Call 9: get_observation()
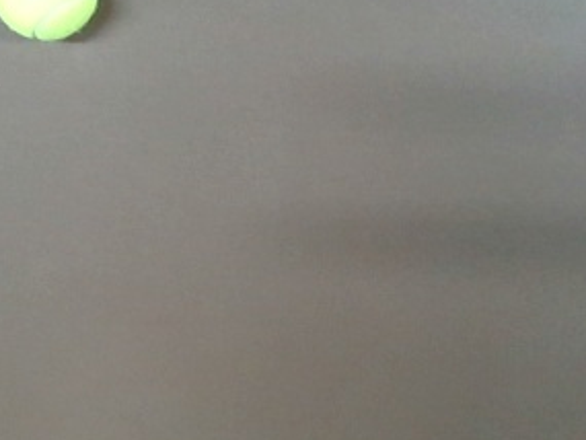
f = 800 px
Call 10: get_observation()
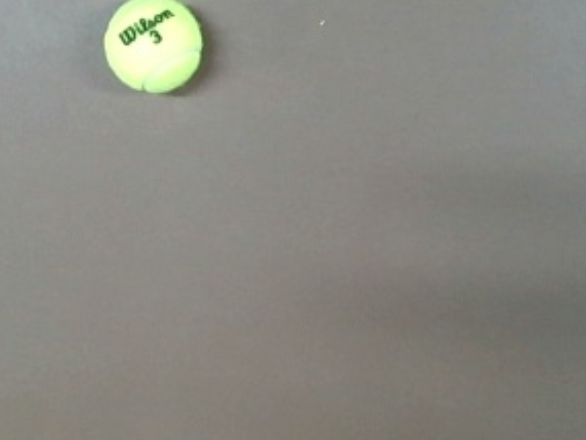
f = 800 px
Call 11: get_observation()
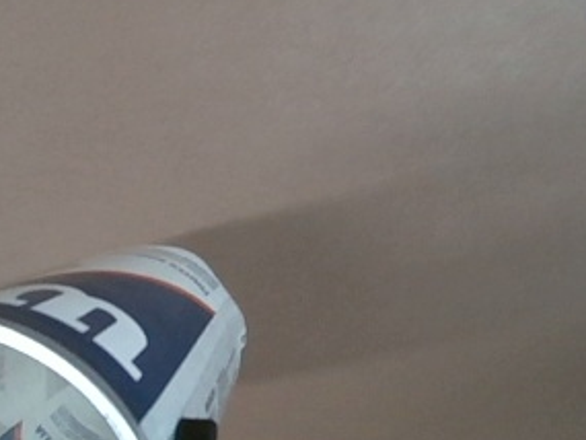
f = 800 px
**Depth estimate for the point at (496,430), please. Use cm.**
40 centimetres

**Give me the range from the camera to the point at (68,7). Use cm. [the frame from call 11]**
35 centimetres

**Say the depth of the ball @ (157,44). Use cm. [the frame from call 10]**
53 centimetres

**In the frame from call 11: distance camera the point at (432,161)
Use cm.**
39 centimetres

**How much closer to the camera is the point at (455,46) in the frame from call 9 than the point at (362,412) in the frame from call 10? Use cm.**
9 centimetres

